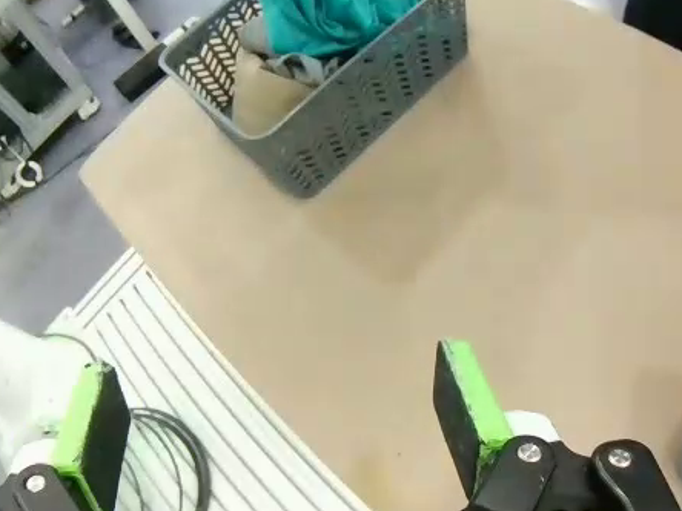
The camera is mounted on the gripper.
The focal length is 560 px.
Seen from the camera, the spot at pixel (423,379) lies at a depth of 506 mm.
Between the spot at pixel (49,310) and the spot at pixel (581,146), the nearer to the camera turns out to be the spot at pixel (581,146).
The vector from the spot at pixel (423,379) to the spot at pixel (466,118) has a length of 298 mm.
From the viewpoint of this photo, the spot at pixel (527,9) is 656 mm away.
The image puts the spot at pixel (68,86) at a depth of 2115 mm.
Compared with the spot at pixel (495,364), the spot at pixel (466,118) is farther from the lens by 120 mm.
